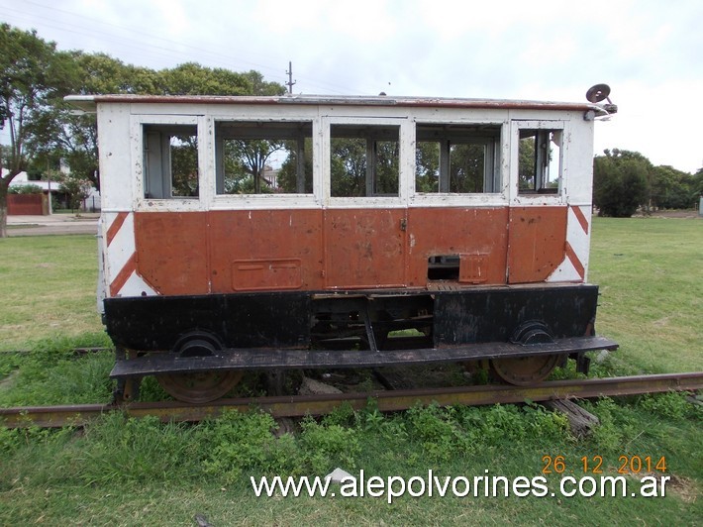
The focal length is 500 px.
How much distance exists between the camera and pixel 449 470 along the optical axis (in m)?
3.73

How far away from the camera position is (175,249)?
4.31m

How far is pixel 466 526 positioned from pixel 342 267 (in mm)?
2272

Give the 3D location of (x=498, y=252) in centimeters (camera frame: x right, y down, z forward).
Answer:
(139, -11, 473)

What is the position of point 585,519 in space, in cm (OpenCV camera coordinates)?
(152, 167, 325)

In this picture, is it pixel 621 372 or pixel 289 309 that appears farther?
pixel 621 372

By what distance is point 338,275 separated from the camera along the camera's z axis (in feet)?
14.9

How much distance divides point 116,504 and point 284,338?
1.79 m

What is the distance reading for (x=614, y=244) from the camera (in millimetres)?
20047

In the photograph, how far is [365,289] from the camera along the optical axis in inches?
180

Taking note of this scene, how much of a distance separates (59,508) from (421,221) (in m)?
3.48

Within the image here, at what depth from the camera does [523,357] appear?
4.79m

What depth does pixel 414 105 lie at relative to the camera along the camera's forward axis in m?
4.46

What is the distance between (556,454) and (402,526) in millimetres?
1569

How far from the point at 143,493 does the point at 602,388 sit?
4187 millimetres

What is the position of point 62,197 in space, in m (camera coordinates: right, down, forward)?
(-35.81, -8.17, 61.91)

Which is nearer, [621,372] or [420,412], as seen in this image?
[420,412]

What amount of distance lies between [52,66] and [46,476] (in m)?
22.4

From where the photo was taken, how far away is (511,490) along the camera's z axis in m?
3.55

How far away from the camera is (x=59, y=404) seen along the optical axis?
15.5ft

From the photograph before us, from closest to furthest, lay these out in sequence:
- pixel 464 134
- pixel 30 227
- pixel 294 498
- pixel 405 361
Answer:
pixel 294 498
pixel 405 361
pixel 464 134
pixel 30 227

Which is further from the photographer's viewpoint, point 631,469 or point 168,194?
point 168,194

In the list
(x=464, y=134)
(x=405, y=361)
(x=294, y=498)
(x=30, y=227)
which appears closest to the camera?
(x=294, y=498)
